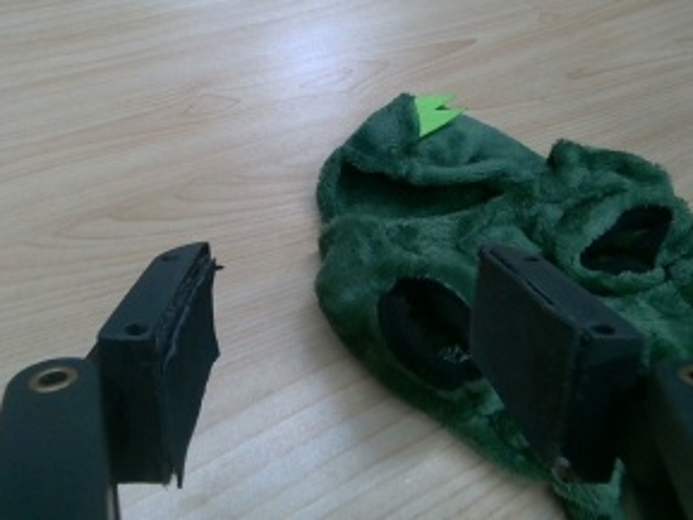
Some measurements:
closer to camera (point (468,104) vs point (442,499))	point (442,499)
camera depth of point (20,365) (inches)	7.0
measured depth of point (423,279) (inches)	7.3
